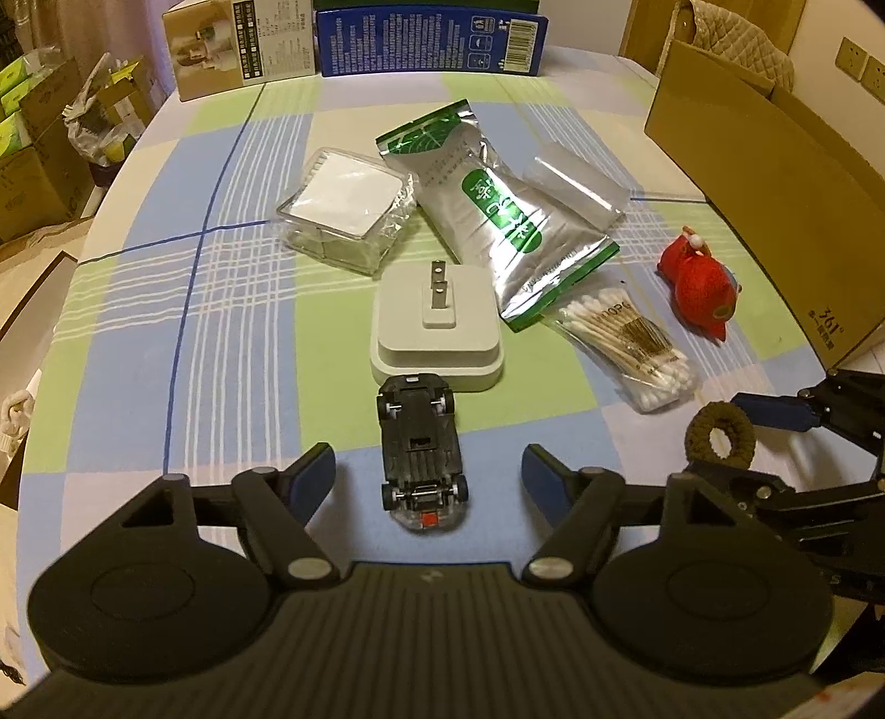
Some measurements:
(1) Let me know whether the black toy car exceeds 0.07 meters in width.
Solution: No
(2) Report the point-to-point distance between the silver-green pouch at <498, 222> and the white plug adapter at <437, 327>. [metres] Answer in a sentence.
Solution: The white plug adapter lies at a distance from the silver-green pouch of about 0.085 meters.
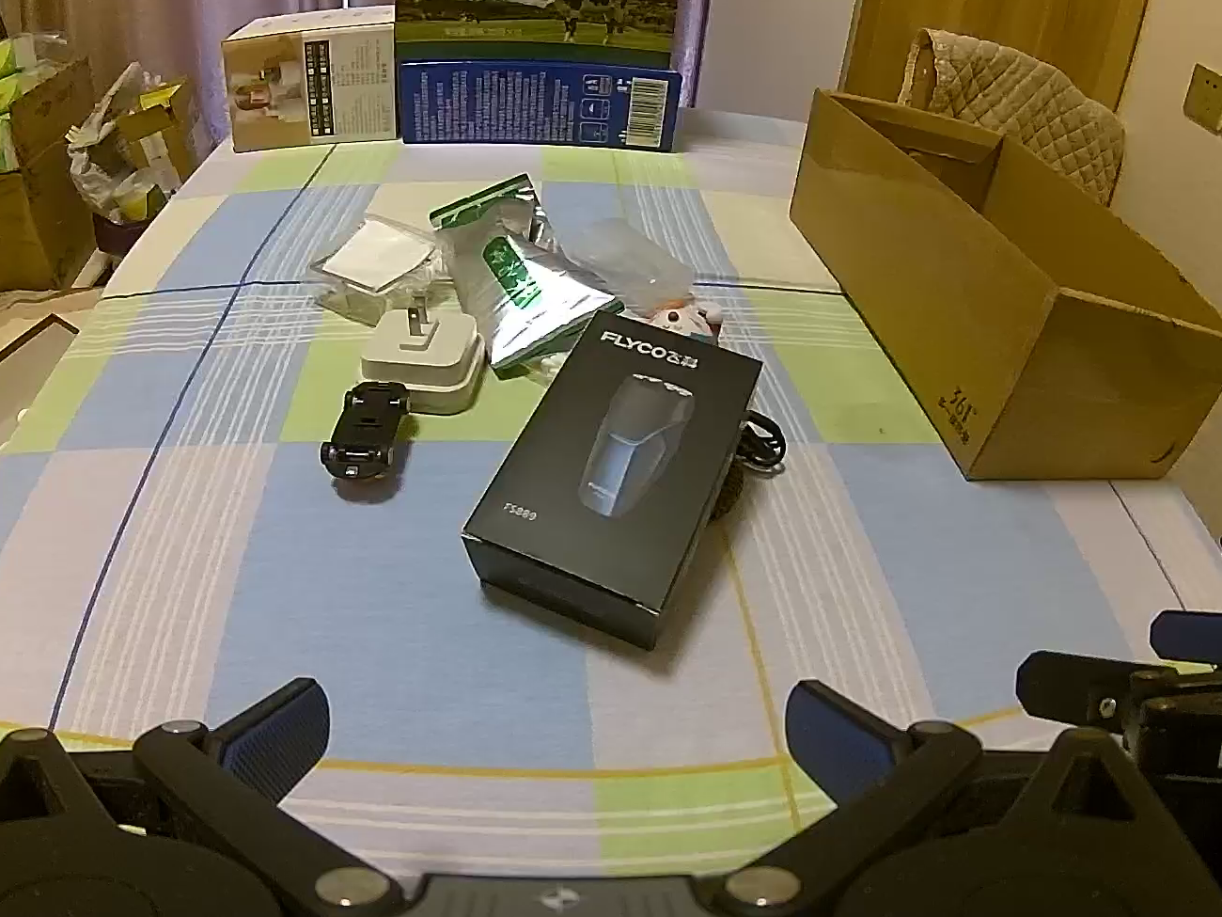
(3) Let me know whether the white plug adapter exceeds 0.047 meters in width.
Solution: Yes
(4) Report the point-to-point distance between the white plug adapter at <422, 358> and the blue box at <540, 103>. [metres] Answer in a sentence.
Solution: The blue box at <540, 103> lies at a distance from the white plug adapter of about 0.421 meters.
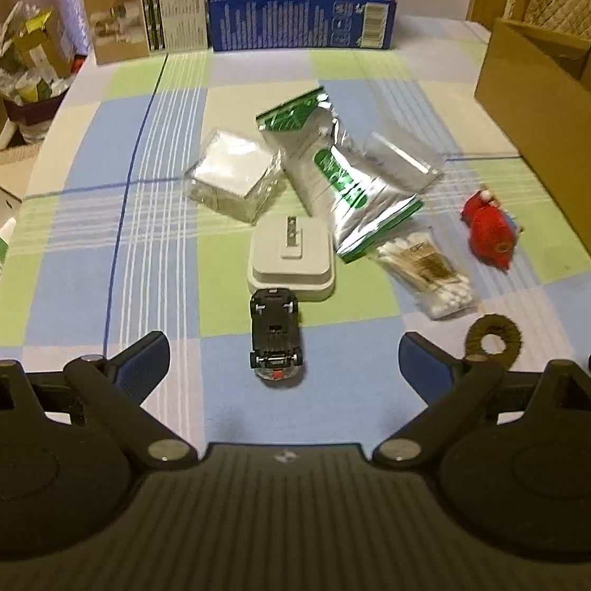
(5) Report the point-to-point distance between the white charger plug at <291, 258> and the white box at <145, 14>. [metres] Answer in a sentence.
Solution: The white box lies at a distance from the white charger plug of about 0.448 meters.
